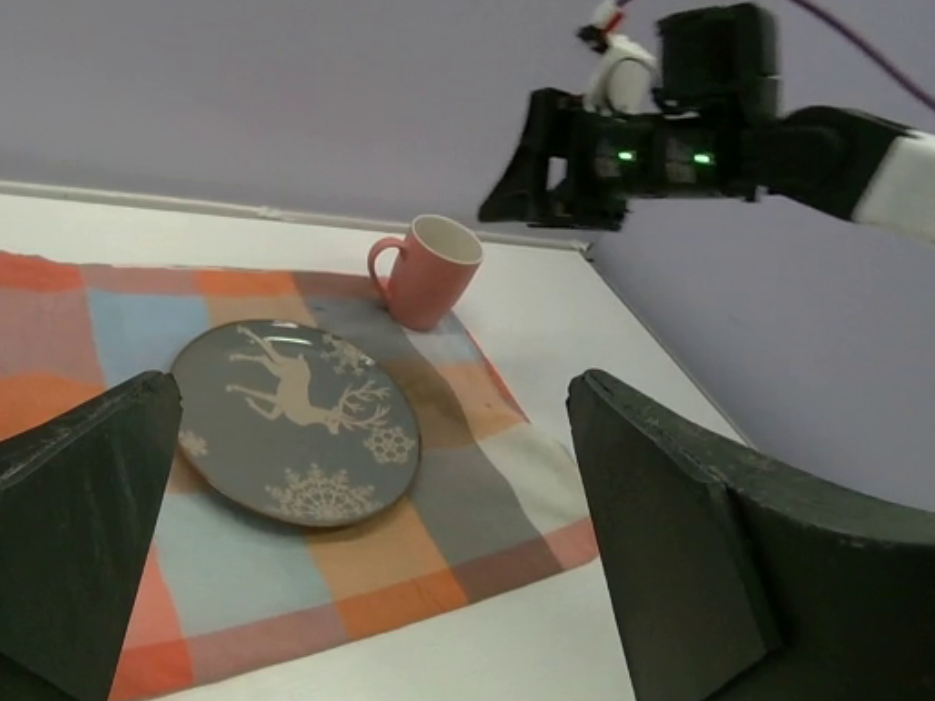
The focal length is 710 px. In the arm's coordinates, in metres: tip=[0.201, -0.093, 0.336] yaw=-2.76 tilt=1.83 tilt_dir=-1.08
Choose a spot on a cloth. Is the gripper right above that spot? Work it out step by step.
Cloth: pixel (244, 592)
Spot straight below the gripper: below the picture
Offset right in the picture ≈ 0.031 m
Offset up in the picture ≈ 0.155 m
Picture right, in the arm's axes = (cos(yaw), sin(yaw)) = (cos(-2.76), sin(-2.76)) = (-0.928, -0.372)
Picture up, in the arm's axes = (-sin(yaw), cos(yaw)) = (0.372, -0.928)
Move = offset right × picture right + offset up × picture up = 0.031 × (-0.928, -0.372) + 0.155 × (0.372, -0.928) = (0.029, -0.155) m
New position = tip + move = (0.201, -0.093) + (0.029, -0.155) = (0.230, -0.248) m
Distance to move = √(0.029² + (-0.155)²) = 0.158 m
Lined up (within 0.02 m)? 0.158 ≥ 0.02, so no
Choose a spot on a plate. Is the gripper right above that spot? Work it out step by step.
Plate: pixel (301, 432)
Spot straight below the gripper: below the picture
Offset right in the picture ≈ 0.049 m
Offset up in the picture ≈ 0.299 m
Picture right, in the arm's axes = (cos(yaw), sin(yaw)) = (cos(-2.76), sin(-2.76)) = (-0.928, -0.372)
Picture up, in the arm's axes = (-sin(yaw), cos(yaw)) = (0.372, -0.928)
Move = offset right × picture right + offset up × picture up = 0.049 × (-0.928, -0.372) + 0.299 × (0.372, -0.928) = (0.066, -0.296) m
New position = tip + move = (0.201, -0.093) + (0.066, -0.296) = (0.267, -0.389) m
Distance to move = √(0.066² + (-0.296)²) = 0.303 m
Lined up (within 0.02 m)? 0.303 ≥ 0.02, so no
